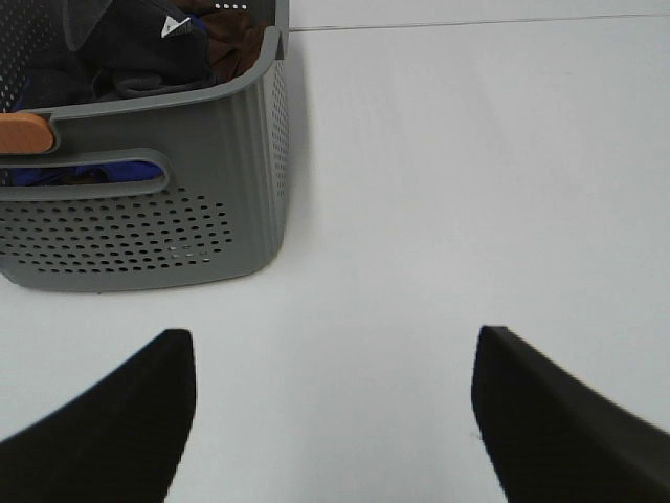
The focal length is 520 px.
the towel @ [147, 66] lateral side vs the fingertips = left
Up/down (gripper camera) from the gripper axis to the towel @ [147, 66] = up
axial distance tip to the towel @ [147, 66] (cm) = 35.5
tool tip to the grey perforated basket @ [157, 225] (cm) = 26.9
